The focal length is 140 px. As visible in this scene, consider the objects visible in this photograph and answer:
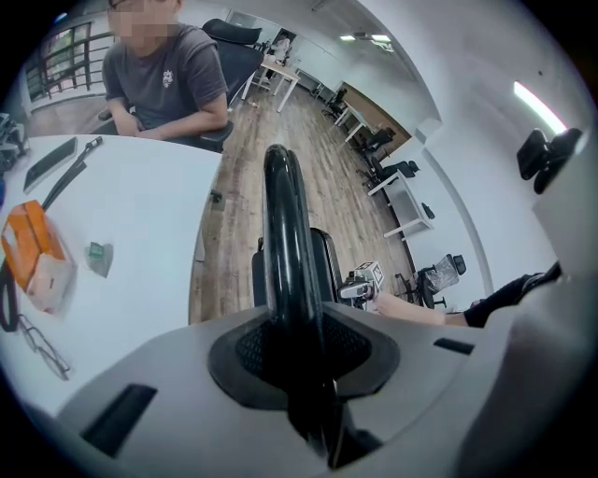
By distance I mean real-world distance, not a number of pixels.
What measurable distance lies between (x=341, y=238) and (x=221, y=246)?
4.082 feet

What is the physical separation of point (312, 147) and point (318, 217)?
4.879 ft

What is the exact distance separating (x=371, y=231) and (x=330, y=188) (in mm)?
942

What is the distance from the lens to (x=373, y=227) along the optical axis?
2.176 meters

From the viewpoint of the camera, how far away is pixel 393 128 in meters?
2.803

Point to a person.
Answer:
(163,69)

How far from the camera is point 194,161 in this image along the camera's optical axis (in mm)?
230

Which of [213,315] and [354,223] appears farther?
[354,223]

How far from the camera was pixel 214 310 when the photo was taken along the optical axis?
2.376 feet

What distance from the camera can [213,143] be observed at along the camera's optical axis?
0.435 m

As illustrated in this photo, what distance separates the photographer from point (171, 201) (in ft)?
0.607

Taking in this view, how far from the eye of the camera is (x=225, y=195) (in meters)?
1.044

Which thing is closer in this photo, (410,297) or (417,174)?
(410,297)

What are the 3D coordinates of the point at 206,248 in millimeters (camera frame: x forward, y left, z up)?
(832, 603, -84)

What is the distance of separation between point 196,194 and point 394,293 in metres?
2.497

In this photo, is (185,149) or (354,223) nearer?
(185,149)

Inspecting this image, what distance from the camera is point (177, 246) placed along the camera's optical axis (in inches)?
6.75

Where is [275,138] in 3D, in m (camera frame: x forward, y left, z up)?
(1.718, 0.316, 1.347)
